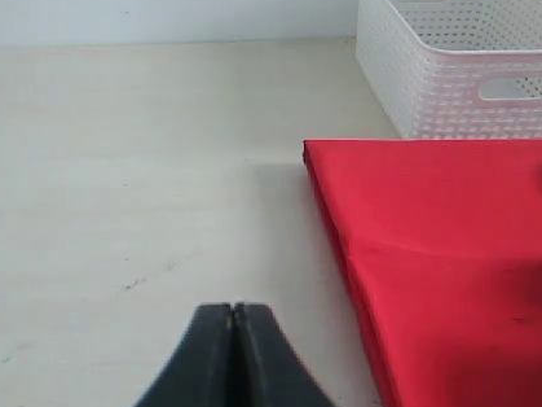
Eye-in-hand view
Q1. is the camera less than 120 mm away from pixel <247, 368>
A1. yes

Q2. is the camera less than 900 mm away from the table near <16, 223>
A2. yes

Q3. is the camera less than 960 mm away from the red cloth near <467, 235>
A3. yes

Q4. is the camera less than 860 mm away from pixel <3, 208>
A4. yes

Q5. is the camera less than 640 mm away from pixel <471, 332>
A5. yes

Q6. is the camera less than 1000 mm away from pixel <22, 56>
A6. yes

